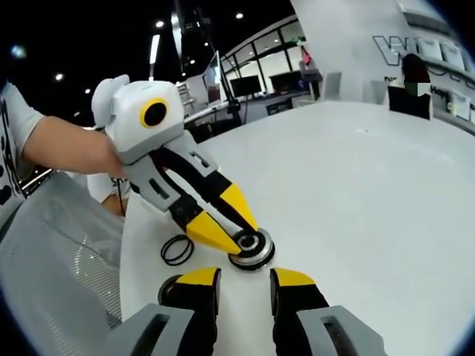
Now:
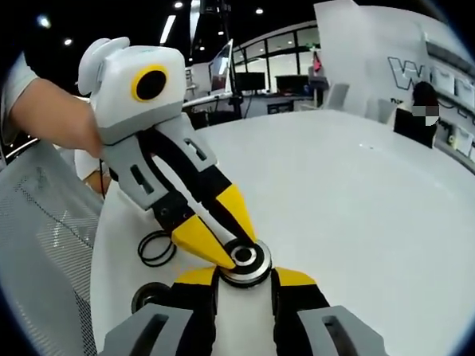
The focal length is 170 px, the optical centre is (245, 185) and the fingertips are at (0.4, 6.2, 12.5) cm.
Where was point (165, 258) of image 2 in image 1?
[185, 256]
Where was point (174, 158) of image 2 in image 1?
[183, 168]
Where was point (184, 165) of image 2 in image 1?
[191, 173]
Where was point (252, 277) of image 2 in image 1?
[256, 258]
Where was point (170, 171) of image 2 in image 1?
[180, 179]
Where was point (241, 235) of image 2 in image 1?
[245, 225]
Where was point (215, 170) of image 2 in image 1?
[217, 174]
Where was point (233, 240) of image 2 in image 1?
[240, 231]
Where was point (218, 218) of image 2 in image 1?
[224, 213]
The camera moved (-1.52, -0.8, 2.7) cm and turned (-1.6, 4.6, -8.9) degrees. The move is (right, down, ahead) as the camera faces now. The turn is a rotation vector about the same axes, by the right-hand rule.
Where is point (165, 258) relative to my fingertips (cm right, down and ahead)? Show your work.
In image 1: (185, 256)
Lens distortion: too large to triangulate
Depth ≈ 14.2 cm
Right of the camera ≈ -7.9 cm
Down from the camera ≈ 7.2 cm
Offset = (right, down, depth) − fingertips = (-7.9, 7.2, 14.2) − (0.4, 6.2, 12.5) = (-8.3, 1.0, 1.7) cm
Between the fingers? no
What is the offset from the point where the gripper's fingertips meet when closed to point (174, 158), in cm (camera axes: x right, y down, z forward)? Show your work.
In image 1: (183, 168)
Lens distortion: small
Corrected for the turn = (183, 168) rotated by (1.6, -4.6, 8.9) degrees = (171, 152)
Disparity in y = 152 − 158 = -6 px, too small to triangulate
Depth ≈ 13.2 cm
Right of the camera ≈ -5.9 cm
Down from the camera ≈ -2.3 cm
Offset = (right, down, depth) − fingertips = (-5.9, -2.3, 13.2) − (0.4, 6.2, 12.5) = (-6.3, -8.5, 0.7) cm
Between the fingers? no
